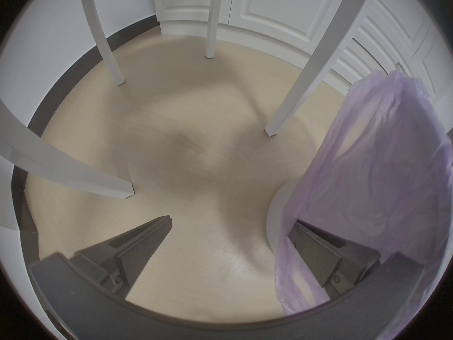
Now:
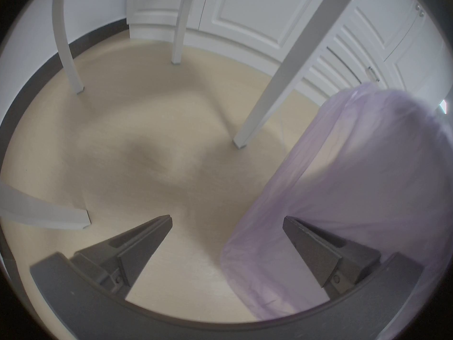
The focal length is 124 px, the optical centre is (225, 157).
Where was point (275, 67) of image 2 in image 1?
[305, 60]
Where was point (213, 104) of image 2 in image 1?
[246, 95]
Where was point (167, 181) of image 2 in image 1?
[205, 160]
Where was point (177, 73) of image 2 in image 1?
[211, 66]
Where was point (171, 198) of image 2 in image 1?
[209, 176]
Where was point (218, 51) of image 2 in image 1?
[248, 44]
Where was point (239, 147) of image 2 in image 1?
[270, 136]
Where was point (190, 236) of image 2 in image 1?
[222, 210]
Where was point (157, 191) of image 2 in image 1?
[197, 169]
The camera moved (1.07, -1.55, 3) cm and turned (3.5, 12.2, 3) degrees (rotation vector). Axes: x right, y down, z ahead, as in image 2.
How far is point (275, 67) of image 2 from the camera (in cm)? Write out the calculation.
Same point in image 1: (305, 60)
Lens distortion: too large to triangulate
Depth ~ 48.0 cm
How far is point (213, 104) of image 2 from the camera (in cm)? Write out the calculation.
Same point in image 1: (246, 95)
Lens distortion: small
Corrected for the turn = (246, 95) rotated by (-3.5, -12.2, -3) degrees = (216, 104)
Disparity in x = 216 - 213 = 3 px, too small to triangulate
Depth ~ 30.2 cm
